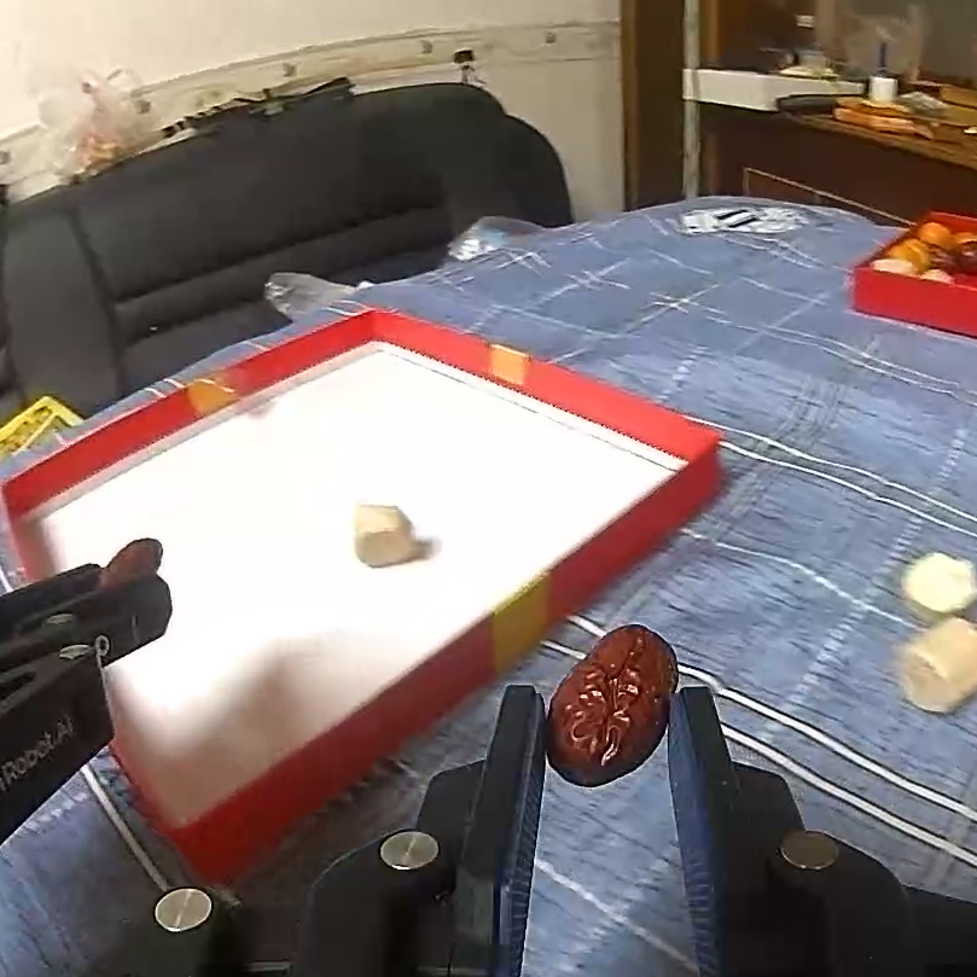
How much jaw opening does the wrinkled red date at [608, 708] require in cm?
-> 1.9 centimeters.
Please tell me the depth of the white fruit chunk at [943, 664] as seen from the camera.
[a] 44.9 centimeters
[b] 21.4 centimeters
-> [b]
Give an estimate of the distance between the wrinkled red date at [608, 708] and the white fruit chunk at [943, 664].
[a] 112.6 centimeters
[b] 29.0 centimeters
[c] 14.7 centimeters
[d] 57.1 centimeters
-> [c]
